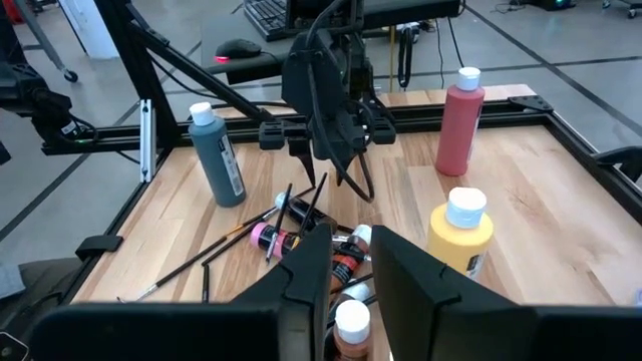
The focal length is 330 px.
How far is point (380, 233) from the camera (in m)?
0.10
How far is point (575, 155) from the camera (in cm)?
52.5
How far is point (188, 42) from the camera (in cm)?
356.5
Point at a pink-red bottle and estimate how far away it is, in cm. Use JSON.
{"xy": [464, 95], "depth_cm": 44.2}
